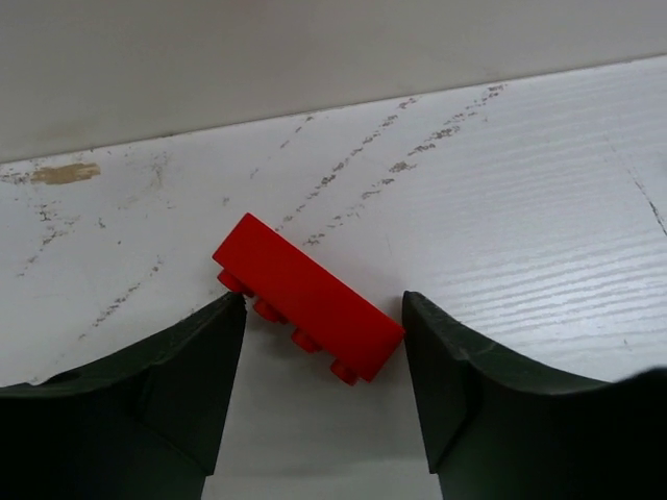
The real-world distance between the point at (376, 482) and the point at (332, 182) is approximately 112 mm.
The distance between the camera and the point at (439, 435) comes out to 99 mm.
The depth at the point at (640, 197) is 152 mm.
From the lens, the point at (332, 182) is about 164 mm away.
